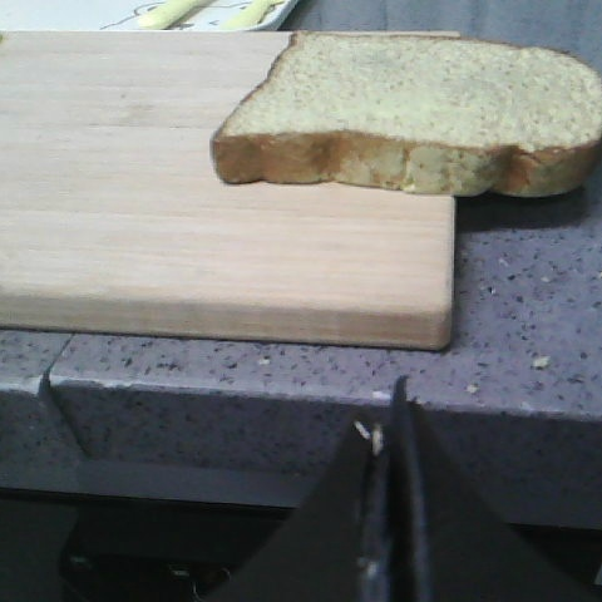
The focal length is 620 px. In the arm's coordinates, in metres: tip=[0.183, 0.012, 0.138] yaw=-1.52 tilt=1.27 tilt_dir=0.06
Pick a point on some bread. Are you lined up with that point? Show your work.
Bread: pixel (414, 113)
Spot straight below the gripper: (397, 545)
Gap right in the picture ≈ 0.011 m
Gap up in the picture ≈ 0.150 m
Picture right, in the arm's axes = (cos(yaw), sin(yaw)) = (cos(-1.52), sin(-1.52)) = (0.051, -0.999)
Picture up, in the arm's axes = (-sin(yaw), cos(yaw)) = (0.999, 0.051)
Move = gap right × picture right + gap up × picture up = 0.011 × (0.051, -0.999) + 0.150 × (0.999, 0.051) = (0.150, -0.003) m
New position = tip + move = (0.183, 0.012) + (0.150, -0.003) = (0.333, 0.009) m
Distance to move = √(0.150² + (-0.003)²) = 0.150 m
Lined up (within 0.02 m)? 0.150 ≥ 0.02, so no
